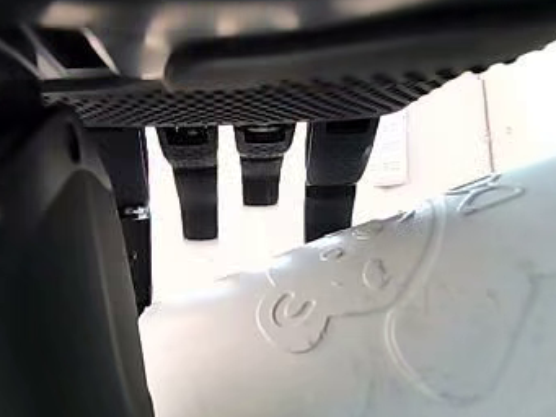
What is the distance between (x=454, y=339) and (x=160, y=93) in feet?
0.181

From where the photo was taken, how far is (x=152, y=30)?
0.052 meters

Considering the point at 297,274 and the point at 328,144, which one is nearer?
the point at 297,274

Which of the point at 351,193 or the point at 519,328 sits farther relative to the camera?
the point at 351,193

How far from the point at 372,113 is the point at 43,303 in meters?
0.062

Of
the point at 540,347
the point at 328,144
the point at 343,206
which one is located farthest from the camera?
the point at 343,206

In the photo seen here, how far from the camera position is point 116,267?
60mm

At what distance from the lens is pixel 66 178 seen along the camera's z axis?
0.051 m

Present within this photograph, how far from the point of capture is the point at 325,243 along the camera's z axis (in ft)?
0.302

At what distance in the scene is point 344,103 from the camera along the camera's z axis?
0.256 feet

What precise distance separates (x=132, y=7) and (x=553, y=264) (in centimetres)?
6.6

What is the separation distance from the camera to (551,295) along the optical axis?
74mm

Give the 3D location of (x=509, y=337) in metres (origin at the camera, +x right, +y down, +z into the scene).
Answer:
(0.032, 0.018, 0.072)

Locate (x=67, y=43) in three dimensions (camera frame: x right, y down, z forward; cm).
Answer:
(-2.3, -1.8, 5.5)

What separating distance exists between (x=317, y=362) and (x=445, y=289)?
0.023 metres

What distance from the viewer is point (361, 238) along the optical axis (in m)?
0.089

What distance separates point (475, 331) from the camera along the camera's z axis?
73mm

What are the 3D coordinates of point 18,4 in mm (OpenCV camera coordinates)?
(-24, -19, 47)

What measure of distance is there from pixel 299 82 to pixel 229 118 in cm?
2.2

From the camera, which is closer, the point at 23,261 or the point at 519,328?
the point at 23,261

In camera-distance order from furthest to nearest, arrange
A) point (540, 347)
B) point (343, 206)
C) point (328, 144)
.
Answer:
1. point (343, 206)
2. point (328, 144)
3. point (540, 347)

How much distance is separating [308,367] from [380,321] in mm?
14

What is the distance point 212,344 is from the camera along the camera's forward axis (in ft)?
0.293
